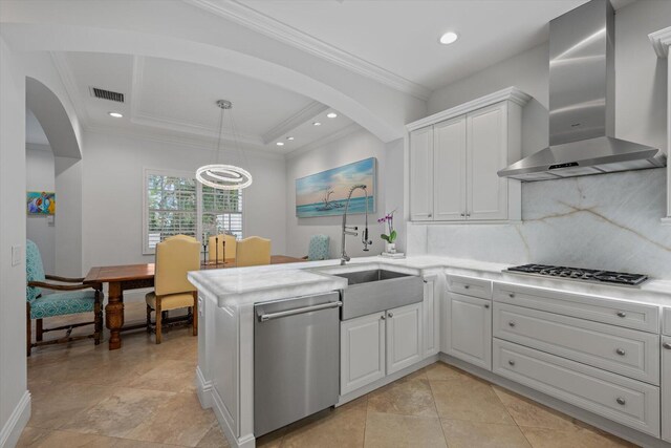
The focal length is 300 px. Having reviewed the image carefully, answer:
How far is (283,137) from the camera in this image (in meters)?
5.25

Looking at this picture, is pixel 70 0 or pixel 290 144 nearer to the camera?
pixel 70 0

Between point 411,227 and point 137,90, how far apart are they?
3659 mm

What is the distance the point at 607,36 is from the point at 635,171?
953 mm

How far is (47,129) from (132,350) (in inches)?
111

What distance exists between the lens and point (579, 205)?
236 centimetres

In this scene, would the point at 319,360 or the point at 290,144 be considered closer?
the point at 319,360

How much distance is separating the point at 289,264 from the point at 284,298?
0.92 meters

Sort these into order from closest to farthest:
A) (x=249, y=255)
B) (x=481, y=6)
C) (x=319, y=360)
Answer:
(x=319, y=360), (x=481, y=6), (x=249, y=255)

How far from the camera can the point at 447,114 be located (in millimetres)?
2930

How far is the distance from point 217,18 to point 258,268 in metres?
1.85

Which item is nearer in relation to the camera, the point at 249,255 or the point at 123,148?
the point at 249,255

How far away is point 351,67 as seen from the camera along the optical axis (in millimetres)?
2881

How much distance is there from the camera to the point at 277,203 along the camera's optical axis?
6512mm

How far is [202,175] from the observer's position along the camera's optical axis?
5.59 metres

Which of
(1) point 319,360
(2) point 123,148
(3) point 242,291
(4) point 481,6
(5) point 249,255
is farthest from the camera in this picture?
(2) point 123,148

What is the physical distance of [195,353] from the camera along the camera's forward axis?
3.00 meters

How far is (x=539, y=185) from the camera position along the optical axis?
2594mm

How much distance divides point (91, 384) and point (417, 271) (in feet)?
9.16

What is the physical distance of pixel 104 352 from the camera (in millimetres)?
3018

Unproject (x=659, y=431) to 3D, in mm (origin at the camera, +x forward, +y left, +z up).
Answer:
(1594, -1721, -1101)

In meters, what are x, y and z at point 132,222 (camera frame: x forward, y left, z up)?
(4.98, 3.36, 0.02)

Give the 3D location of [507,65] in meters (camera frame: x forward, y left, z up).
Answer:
(2.82, -1.62, 1.48)
